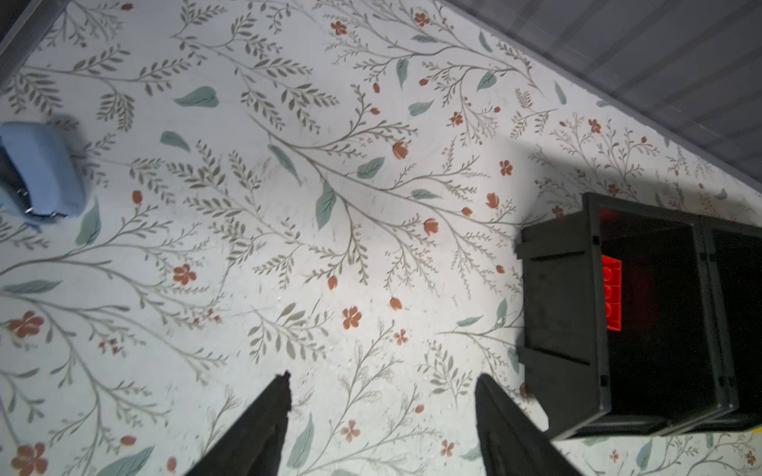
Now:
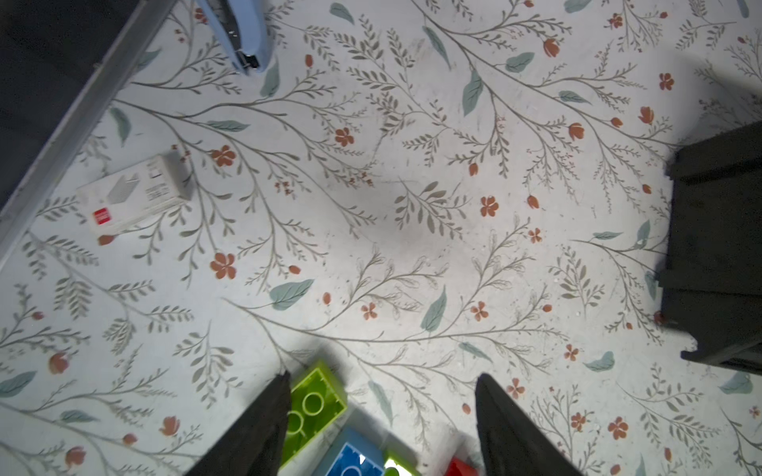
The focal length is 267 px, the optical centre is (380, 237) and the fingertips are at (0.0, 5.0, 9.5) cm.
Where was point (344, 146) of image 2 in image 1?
[184, 284]
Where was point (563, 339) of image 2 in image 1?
[438, 437]
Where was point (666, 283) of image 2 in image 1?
[524, 356]
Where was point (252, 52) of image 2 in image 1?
[47, 211]
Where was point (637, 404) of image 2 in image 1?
out of view
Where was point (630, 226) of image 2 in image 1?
[489, 308]
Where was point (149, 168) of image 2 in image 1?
out of view
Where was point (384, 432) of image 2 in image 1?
out of view
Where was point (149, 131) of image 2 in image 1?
out of view
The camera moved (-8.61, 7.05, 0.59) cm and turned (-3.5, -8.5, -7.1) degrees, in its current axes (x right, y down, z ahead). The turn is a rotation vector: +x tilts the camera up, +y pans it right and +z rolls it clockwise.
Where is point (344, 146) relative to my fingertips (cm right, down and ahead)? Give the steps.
Same point in image 1: (184, 284)
Lens distortion: small
With the camera's turn undone = (184, 284) rotated by (3.5, 8.5, 7.1) degrees = (237, 244)
Parallax in x = 237 − 344 = -107 px
Pixels from centre = 237 − 380 = -143 px
Depth = (focal length × move right − pixels from centre × move ahead) / parallax = (267 × (-8.61) − (-143) × 0.59) / (-107) = (-2298.87 − (-84.37)) / (-107) = -2214.5 / (-107) = 20.7 cm
Right of the camera ≈ -2.8 cm
Down from the camera ≈ -6.6 cm
Offset = (right, down, depth) − fingertips = (-2.8, -6.6, 20.7) − (0.0, 5.0, 9.5) = (-2.8, -11.6, 11.2) cm
Would closing now pinch that exact spot? no
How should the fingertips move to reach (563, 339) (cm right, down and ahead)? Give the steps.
Same point in image 1: (438, 437)
Lens distortion: small
With the camera's turn undone = (438, 437) rotated by (3.5, 8.5, 7.1) degrees = (453, 427)
Parallax in x = 453 − 563 = -110 px
Pixels from centre = 453 − 380 = 73 px
Depth = (focal length × move right − pixels from centre × move ahead) / parallax = (267 × (-8.61) − 73 × 0.59) / (-110) = (-2298.87 − 43.07) / (-110) = -2341.94 / (-110) = 21.3 cm
Right of the camera ≈ 14.6 cm
Down from the camera ≈ 7.7 cm
Offset = (right, down, depth) − fingertips = (14.6, 7.7, 21.3) − (0.0, 5.0, 9.5) = (14.6, 2.7, 11.8) cm
Would closing now pinch that exact spot? no
